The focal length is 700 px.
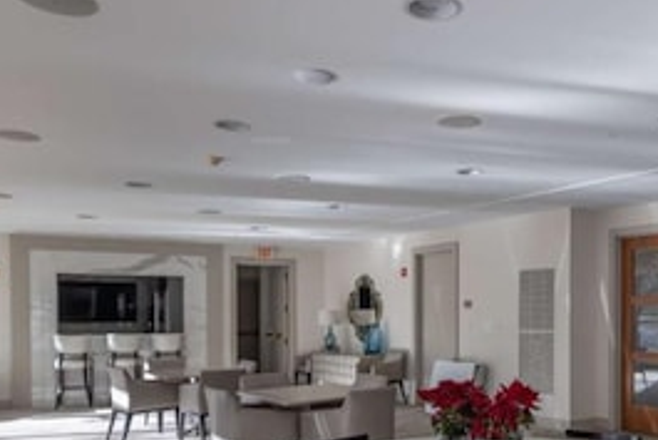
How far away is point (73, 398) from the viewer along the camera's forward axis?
1131 cm

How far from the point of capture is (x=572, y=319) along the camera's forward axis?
7203 millimetres

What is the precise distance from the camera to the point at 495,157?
5.23 m

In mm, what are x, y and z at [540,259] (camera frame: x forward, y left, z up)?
(7777, -2429, -441)

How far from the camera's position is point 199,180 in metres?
6.61

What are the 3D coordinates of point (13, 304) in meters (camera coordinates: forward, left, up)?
(11.28, 4.24, -1.28)

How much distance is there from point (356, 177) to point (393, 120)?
1896 millimetres

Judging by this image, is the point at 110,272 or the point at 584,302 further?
the point at 110,272

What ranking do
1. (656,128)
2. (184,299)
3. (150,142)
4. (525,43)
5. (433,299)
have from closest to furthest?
(525,43)
(656,128)
(150,142)
(433,299)
(184,299)

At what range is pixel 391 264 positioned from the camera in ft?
35.6

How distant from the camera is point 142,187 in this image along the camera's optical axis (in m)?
7.16

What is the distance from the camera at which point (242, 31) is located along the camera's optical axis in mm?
3209

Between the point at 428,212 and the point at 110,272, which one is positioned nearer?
the point at 428,212

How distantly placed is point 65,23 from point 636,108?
2782mm

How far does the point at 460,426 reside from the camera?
2398 millimetres

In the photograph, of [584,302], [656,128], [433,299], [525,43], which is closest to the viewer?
[525,43]

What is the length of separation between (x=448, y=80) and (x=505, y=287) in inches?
204

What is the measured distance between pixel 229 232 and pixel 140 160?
194 inches

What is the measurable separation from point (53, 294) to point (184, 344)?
6.21 ft

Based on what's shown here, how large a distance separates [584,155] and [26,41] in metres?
3.42

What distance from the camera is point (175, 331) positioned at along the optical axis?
11.8m

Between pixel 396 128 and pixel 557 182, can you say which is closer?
pixel 396 128

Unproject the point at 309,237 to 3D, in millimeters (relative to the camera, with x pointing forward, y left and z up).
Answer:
(11174, 205, -298)
